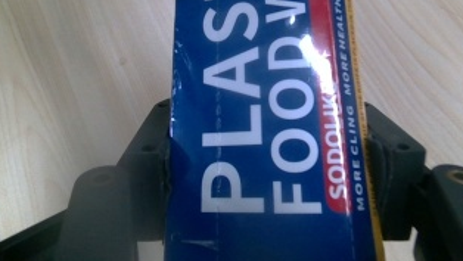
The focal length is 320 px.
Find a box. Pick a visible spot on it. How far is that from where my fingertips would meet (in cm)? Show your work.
Where the fingertips would meet: at (256, 120), depth: about 11.2 cm
Box: at (272, 213), depth: about 5.9 cm
Ahead = object depth - fingertip depth = 5.9 - 11.2 = -5.3 cm
Right of the fingertips: about -0.1 cm
Down from the fingertips: about 1.4 cm
Total distance = sqrt(ahead^2 + right^2 + down^2) = sqrt((-5.3)^2 + (-0.1)^2 + 1.4^2) = 5.5 cm
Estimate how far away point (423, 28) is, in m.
0.255
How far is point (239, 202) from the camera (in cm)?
6.0
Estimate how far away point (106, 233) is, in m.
0.050
